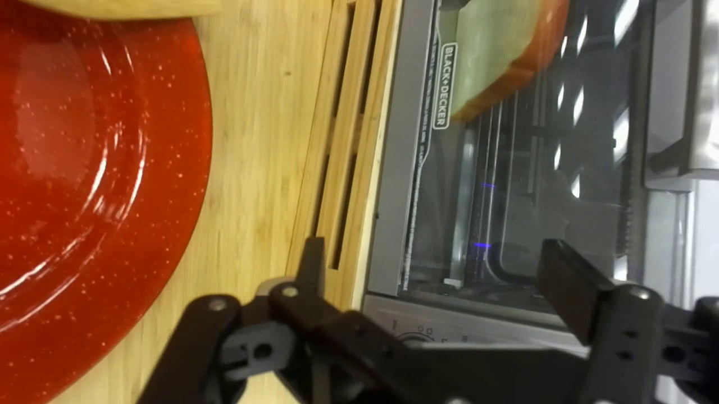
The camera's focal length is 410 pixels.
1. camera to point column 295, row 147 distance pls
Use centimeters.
Around 31.0cm
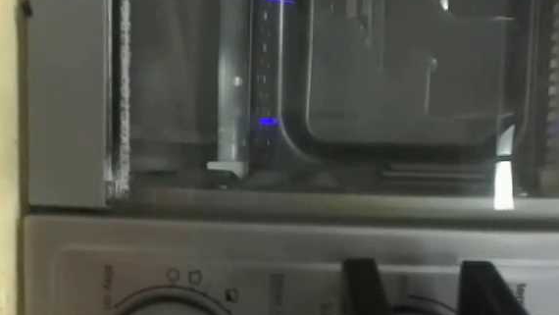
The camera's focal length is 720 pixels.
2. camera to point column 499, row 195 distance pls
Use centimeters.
Around 18.3cm
